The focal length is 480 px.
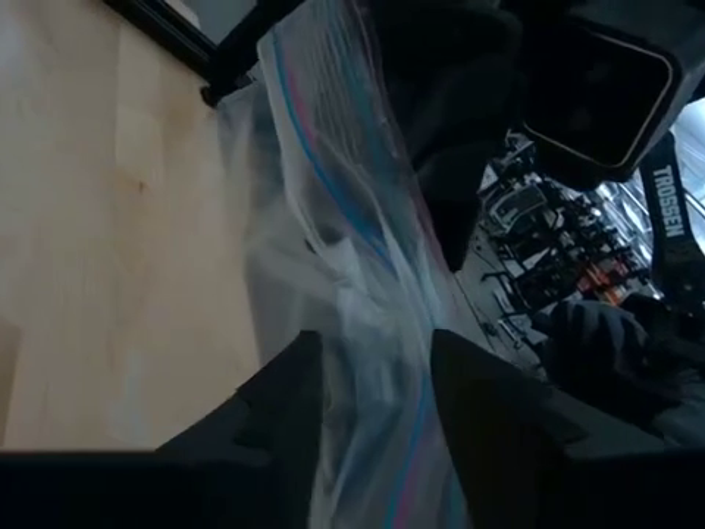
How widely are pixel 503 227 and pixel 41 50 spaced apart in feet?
16.201

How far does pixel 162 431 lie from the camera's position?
0.812ft

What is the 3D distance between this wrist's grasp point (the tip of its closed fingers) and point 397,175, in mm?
56

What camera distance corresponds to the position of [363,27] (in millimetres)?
143

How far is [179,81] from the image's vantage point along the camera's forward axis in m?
0.507

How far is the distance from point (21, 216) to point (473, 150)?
0.239m

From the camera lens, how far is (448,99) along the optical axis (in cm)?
14.5

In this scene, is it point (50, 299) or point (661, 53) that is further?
point (50, 299)

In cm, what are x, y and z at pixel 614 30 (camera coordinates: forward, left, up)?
(15.6, -8.5, 7.6)

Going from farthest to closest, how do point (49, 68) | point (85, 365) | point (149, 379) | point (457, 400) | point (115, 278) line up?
point (49, 68) > point (115, 278) > point (149, 379) > point (85, 365) > point (457, 400)

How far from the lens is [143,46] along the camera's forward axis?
485mm

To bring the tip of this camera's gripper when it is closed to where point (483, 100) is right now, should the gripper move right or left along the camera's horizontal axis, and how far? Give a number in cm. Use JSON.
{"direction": "right", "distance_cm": 3.4}

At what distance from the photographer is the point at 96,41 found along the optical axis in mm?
417

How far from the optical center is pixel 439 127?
0.150 m

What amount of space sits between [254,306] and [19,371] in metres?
0.189

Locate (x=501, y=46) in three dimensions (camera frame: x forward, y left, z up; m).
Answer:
(0.135, -0.042, 0.061)

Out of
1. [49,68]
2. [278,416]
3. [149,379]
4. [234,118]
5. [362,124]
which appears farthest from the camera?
[234,118]

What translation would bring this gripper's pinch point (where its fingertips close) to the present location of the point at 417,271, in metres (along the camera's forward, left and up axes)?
(0.036, -0.013, 0.018)

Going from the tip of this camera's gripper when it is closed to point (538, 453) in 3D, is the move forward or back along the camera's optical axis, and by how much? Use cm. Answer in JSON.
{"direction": "back", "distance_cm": 4.7}

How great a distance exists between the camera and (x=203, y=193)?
416 mm

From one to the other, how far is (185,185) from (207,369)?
0.175m

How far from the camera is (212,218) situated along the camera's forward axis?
15.97 inches

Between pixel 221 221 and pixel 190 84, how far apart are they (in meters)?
0.206

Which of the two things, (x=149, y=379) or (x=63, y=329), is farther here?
(x=149, y=379)

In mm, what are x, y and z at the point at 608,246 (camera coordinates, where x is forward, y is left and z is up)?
(4364, -2321, 167)

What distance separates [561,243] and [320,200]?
4862 millimetres

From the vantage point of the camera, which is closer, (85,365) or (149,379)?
(85,365)
